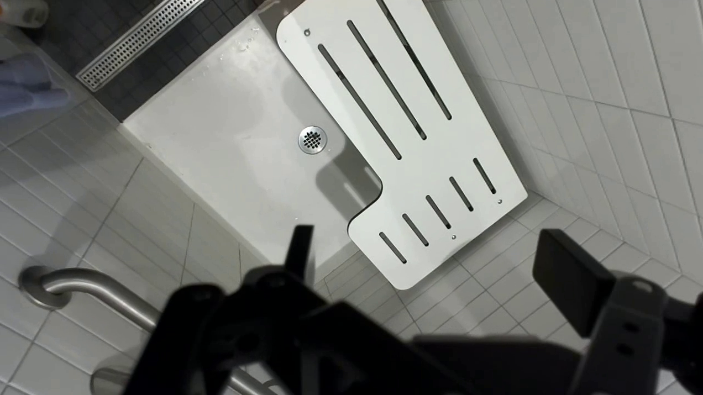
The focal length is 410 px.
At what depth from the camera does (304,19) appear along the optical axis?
0.938 metres

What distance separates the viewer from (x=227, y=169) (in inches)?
61.14

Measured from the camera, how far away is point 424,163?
1207mm

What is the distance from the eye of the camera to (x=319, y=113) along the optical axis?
1577mm

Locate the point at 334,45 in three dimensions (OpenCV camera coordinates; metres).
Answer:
(-0.042, -0.368, 0.981)

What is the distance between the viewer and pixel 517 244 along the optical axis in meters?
1.287

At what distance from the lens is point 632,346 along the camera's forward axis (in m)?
0.084

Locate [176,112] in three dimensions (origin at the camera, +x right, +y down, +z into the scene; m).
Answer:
(-0.618, -0.300, 1.430)

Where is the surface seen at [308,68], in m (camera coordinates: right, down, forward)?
(-0.104, -0.314, 0.989)

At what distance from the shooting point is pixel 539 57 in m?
0.819

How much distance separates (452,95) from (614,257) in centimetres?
60.9

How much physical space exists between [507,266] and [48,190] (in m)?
1.194

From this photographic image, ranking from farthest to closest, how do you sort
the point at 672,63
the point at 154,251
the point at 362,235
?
the point at 362,235 → the point at 154,251 → the point at 672,63

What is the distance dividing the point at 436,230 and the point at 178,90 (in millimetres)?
1001

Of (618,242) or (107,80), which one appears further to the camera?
(107,80)

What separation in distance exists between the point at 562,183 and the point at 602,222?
14.8cm

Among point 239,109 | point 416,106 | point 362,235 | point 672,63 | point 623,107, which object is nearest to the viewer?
point 672,63

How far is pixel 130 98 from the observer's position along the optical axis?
137.4 cm

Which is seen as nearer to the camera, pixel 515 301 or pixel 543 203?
pixel 515 301

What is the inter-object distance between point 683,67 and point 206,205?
1433mm

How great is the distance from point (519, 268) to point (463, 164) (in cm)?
35.5

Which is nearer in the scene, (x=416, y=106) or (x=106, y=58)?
(x=416, y=106)

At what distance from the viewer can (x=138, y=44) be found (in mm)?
1321
